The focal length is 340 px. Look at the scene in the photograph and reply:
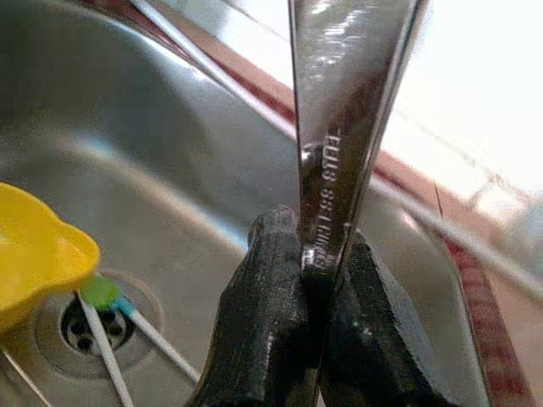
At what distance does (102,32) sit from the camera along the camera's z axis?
297mm

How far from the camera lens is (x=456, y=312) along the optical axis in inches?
8.87

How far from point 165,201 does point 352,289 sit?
31.4 centimetres

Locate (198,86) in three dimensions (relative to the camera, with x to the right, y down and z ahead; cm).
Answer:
(-6.7, -10.0, 30.2)

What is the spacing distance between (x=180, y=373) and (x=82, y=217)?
0.160m

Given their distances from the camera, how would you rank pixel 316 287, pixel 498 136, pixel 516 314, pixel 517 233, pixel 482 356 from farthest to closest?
pixel 498 136
pixel 517 233
pixel 516 314
pixel 482 356
pixel 316 287

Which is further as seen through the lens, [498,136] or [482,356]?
[498,136]

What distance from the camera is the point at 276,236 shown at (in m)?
0.073

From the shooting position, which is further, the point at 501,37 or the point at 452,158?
the point at 452,158

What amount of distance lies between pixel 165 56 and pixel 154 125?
6.5 cm

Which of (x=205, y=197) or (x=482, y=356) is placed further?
(x=205, y=197)

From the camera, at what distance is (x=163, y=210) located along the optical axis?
346mm

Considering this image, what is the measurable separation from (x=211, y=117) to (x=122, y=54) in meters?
0.099

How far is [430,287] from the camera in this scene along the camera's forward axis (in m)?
0.258

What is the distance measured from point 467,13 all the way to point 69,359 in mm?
419

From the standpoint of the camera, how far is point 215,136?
315mm

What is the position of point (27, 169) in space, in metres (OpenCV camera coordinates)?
(-0.220, -0.026, 0.302)

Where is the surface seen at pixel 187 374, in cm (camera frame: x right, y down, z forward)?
(-6.2, 12.9, 24.7)

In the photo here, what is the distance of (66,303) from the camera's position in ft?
0.811

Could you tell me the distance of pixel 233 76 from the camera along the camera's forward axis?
31.2 centimetres

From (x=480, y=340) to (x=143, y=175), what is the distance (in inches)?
12.47

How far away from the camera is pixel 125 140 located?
0.343 m

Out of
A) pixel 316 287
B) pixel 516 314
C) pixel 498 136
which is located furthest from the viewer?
pixel 498 136
